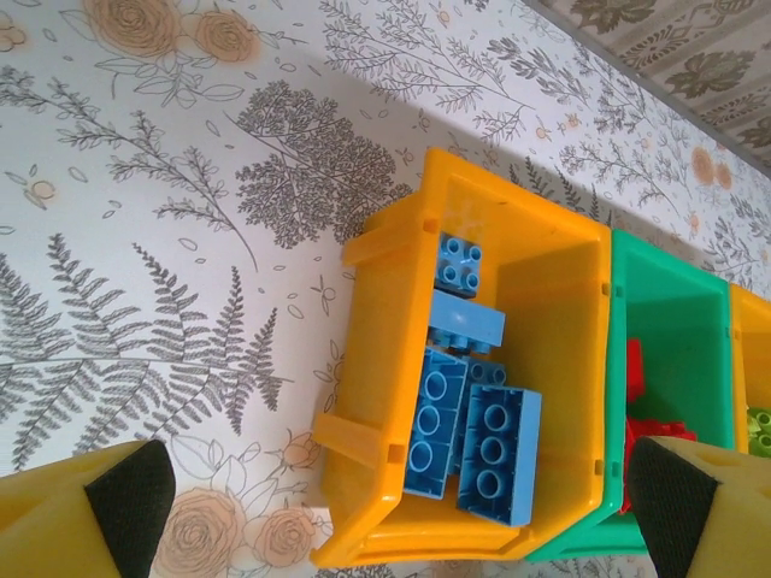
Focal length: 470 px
**Does the blue bricks at pixel 470,422 lie closer than 88 millimetres to the tips of the claw?**
No

**how much do we shift the wrist sideways to center the fingers on the green bin at pixel 675,326**
Right: 187 millimetres

